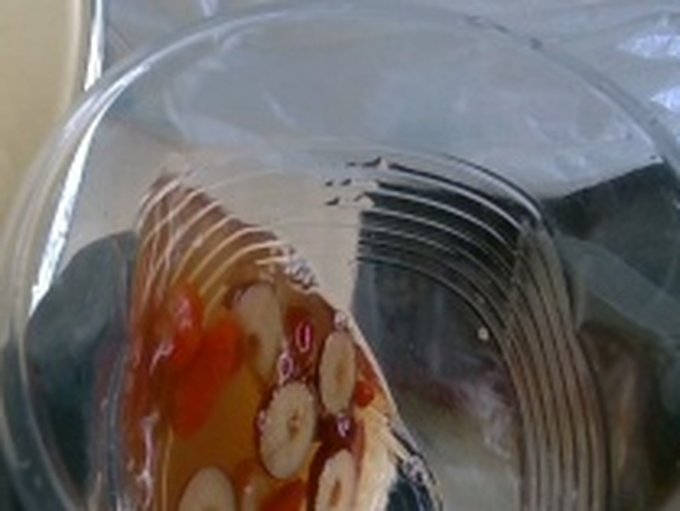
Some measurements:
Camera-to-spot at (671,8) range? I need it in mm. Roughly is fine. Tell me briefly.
Looks like 187 millimeters.
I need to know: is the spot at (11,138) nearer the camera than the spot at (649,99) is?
Yep
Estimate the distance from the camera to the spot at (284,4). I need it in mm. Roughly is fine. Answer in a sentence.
Its depth is about 196 millimeters.
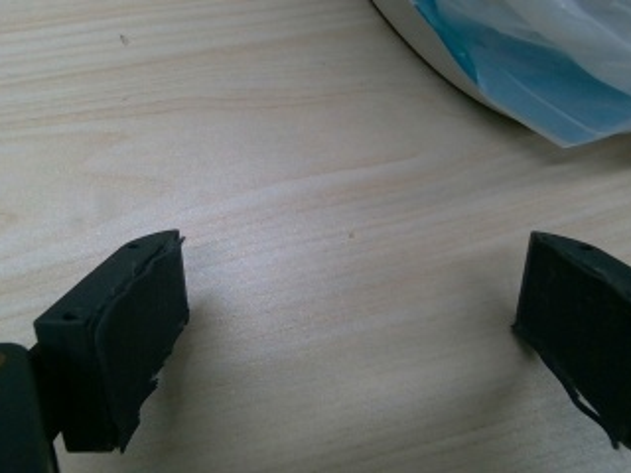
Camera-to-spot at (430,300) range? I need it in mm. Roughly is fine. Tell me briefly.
Looks like 116 millimeters.
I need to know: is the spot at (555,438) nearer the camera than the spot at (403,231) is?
Yep
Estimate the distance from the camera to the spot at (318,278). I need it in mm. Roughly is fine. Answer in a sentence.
Its depth is about 118 millimeters.
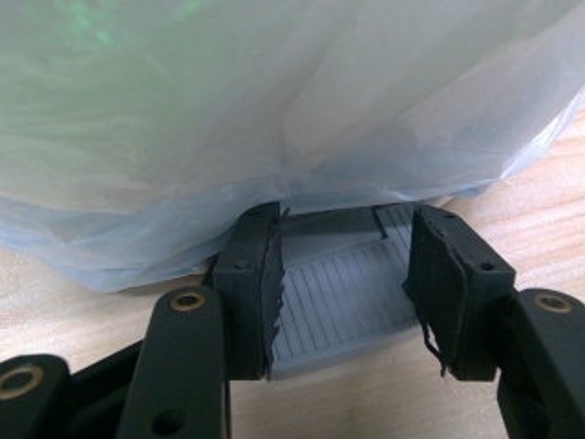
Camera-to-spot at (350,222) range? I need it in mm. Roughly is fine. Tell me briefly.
Looks like 122 millimeters.
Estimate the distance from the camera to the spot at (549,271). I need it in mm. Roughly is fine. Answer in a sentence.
Its depth is about 125 millimeters.
